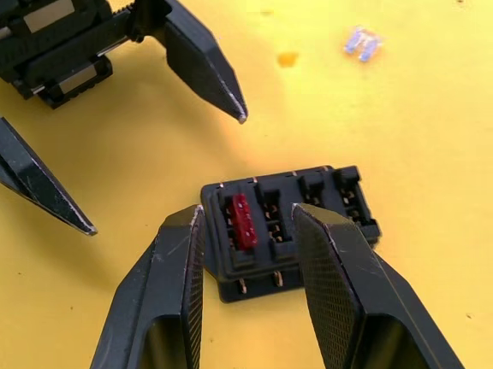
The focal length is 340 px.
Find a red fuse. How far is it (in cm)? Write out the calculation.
Location: (239, 210)
Edges: (235, 195), (249, 249)
Size in pixels = √((249 − 235)² + (249 − 195)²) = 56 px
Real size ≈ 2.2 cm
Depth = focal length × real size / size in pixels = 340 × 2.2 / 56 = 13.4 cm
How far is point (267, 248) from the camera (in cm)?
13.3
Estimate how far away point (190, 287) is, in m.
0.07
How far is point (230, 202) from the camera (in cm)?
13.8
